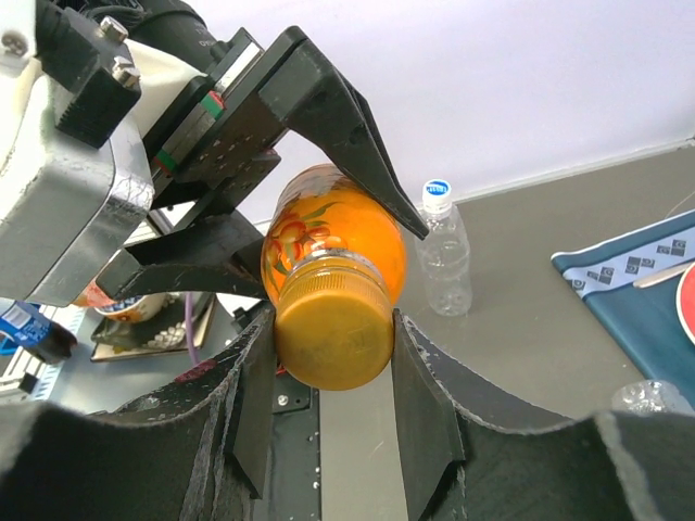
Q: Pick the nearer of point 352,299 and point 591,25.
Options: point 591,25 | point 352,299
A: point 352,299
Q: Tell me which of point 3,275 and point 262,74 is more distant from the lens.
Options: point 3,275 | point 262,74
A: point 262,74
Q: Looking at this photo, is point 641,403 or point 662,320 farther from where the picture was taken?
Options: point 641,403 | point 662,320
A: point 662,320
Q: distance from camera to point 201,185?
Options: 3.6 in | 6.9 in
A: 6.9 in
